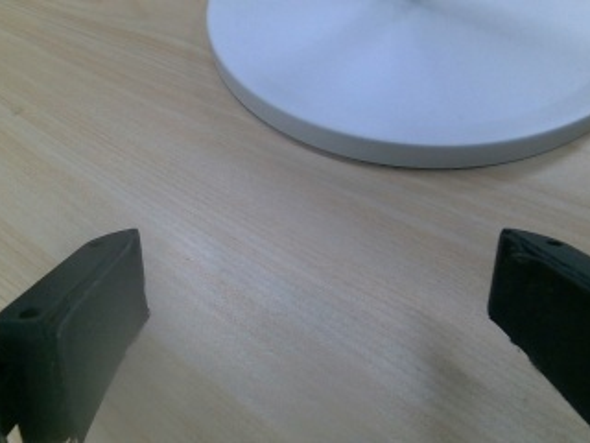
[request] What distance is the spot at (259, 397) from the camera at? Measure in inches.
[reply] Approx. 4.6 inches
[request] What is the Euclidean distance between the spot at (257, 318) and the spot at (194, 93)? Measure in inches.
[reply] Approx. 4.5 inches
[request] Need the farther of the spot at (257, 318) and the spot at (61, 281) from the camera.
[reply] The spot at (257, 318)
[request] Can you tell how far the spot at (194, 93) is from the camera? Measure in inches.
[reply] Approx. 7.4 inches
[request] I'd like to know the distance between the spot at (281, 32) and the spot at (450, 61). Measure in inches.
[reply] Approx. 3.1 inches
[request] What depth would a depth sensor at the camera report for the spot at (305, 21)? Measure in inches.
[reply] Approx. 7.6 inches
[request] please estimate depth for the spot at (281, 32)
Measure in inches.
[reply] Approx. 7.4 inches
